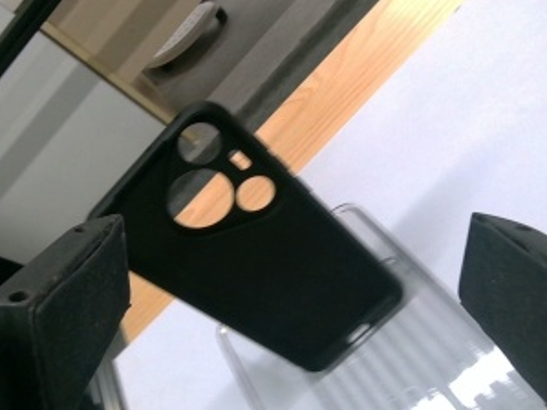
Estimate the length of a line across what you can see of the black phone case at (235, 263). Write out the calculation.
Actual size ≈ 7.8 cm
Opposite edges: (194, 305), (307, 191)
Size in the image = √((307 - 194)² + (305 - 191)²) = 161 px
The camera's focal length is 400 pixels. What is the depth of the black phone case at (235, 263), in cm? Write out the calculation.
Depth = focal length · actual size / size in the image = 400 · 7.8 / 161 = 19.4 cm
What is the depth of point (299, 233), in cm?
19.3
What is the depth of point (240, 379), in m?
0.275
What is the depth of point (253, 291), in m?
0.201
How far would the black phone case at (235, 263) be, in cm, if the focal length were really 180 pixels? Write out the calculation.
Depth = focal length · actual size / size in the image = 180 · 7.8 / 161 = 8.7 cm
